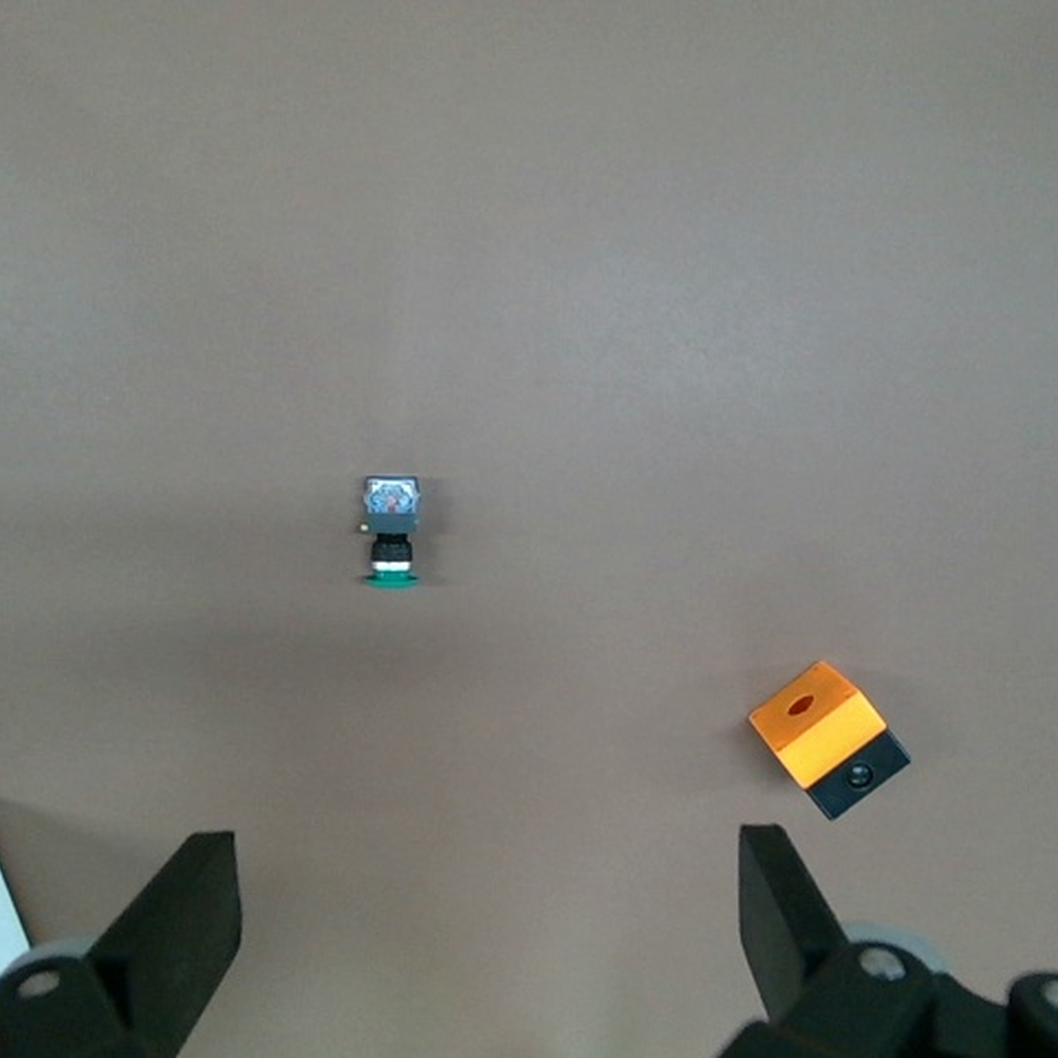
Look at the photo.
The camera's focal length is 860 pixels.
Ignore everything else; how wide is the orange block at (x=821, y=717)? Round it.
~7 centimetres.
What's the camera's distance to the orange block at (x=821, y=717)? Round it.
~58 centimetres.
